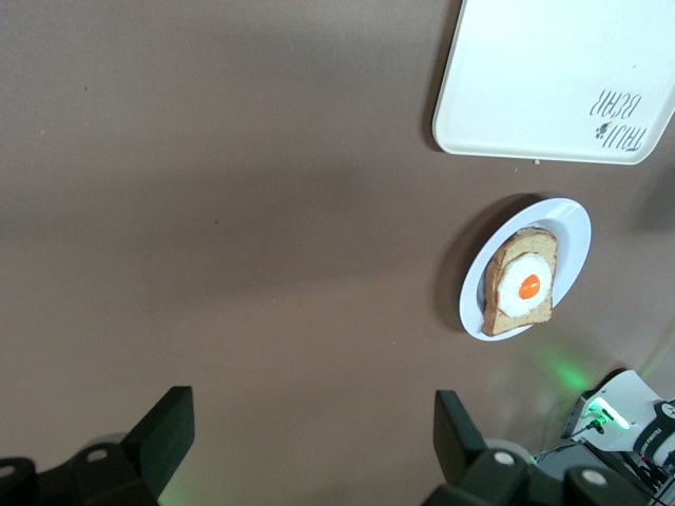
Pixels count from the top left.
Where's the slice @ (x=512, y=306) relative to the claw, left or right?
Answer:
Right.
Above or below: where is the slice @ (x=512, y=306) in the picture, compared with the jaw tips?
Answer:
Above.
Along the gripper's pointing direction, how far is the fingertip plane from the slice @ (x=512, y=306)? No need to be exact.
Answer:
15 inches.
